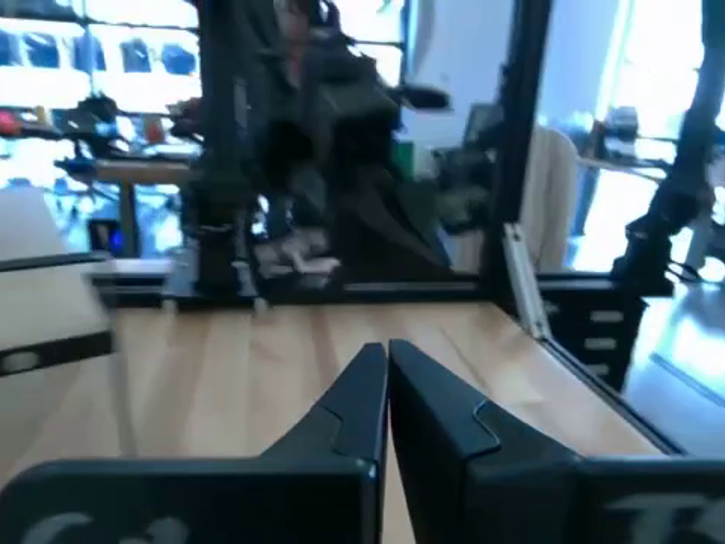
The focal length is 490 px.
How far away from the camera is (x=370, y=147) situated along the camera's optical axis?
330 millimetres

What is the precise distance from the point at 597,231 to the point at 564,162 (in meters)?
1.91

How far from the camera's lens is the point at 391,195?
0.32 metres

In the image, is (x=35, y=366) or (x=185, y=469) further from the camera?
(x=35, y=366)

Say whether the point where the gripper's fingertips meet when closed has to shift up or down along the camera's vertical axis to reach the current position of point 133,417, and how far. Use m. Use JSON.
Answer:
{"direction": "down", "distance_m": 0.097}

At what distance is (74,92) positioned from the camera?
11.354 ft

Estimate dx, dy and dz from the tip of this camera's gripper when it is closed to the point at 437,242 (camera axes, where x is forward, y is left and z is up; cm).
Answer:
(17.2, -3.7, 3.7)

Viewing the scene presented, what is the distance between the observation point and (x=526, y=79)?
576 mm

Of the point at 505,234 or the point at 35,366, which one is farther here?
the point at 505,234

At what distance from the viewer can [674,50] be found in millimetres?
3732

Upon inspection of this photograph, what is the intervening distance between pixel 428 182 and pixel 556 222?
2.19m

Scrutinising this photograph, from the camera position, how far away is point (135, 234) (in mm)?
1813

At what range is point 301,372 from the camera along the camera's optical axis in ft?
1.51

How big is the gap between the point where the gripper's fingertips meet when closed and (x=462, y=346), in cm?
44.2

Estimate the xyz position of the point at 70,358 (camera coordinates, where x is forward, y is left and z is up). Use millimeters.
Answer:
(198, 123, -36)

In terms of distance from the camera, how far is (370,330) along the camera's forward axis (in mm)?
558

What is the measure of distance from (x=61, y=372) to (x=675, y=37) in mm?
4576

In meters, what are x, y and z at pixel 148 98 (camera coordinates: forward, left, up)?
(3.580, 1.600, 1.293)

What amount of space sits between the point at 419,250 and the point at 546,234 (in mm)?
2232

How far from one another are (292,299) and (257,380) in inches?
7.06

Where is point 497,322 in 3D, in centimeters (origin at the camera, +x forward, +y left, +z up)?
(60.4, -16.4, -6.2)

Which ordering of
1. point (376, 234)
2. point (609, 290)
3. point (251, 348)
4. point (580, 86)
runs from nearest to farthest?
point (376, 234) → point (251, 348) → point (609, 290) → point (580, 86)

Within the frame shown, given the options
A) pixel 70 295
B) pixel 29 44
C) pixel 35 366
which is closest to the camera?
pixel 35 366

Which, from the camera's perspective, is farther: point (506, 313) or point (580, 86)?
point (580, 86)

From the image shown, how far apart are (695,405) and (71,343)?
8.470ft

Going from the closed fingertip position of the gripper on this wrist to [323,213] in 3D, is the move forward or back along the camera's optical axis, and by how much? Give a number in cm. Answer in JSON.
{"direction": "forward", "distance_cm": 20.2}

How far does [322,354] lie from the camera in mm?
500
